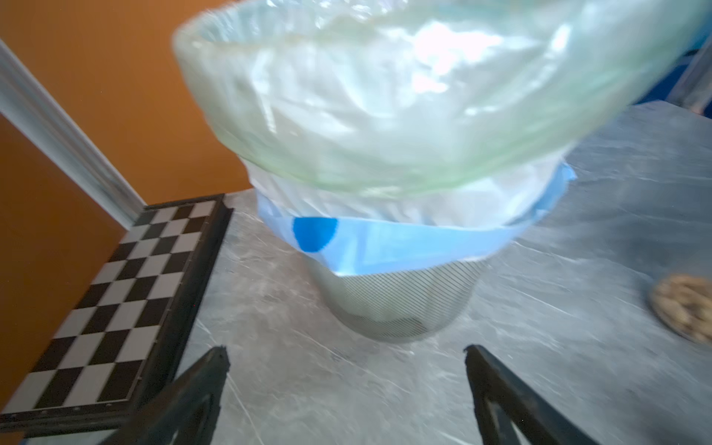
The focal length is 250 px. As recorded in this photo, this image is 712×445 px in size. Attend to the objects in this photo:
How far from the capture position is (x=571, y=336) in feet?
0.876

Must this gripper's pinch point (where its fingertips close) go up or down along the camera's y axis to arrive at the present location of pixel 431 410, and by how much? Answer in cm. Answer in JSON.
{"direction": "down", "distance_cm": 12.5}

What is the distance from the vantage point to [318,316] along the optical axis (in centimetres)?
32.1

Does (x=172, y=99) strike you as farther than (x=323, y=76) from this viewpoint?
Yes

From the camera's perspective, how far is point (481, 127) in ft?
0.266

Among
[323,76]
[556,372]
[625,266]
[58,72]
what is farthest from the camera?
[58,72]

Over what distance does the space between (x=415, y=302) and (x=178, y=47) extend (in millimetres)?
215

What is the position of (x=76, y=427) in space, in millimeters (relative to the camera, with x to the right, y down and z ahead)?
(-272, 197, 249)

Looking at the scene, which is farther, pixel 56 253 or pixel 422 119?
pixel 56 253

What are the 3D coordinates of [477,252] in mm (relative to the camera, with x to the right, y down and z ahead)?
(65, 16, 126)

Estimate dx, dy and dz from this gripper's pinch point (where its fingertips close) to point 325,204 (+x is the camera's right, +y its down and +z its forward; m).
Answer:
(-0.011, -0.057, 0.022)

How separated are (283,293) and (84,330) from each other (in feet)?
0.799

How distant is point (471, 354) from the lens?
0.095m

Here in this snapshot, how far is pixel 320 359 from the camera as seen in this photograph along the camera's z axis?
286 mm

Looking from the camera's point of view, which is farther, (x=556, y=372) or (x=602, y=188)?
(x=602, y=188)

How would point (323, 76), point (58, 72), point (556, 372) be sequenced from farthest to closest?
point (58, 72) > point (556, 372) > point (323, 76)

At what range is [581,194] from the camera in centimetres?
39.5

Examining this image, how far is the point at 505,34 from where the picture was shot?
0.067 m

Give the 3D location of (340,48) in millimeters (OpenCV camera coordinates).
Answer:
(-2, -44, 68)

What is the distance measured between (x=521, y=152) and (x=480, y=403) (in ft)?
0.288

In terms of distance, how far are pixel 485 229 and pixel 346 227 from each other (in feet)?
0.216

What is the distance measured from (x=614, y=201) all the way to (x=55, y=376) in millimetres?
760

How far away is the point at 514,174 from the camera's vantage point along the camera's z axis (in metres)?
0.109

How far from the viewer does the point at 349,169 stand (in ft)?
0.292

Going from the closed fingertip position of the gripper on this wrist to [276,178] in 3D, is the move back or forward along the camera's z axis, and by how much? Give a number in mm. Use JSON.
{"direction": "forward", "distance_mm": 26}

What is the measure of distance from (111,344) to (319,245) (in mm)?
335

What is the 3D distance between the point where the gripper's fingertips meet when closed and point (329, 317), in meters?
0.234
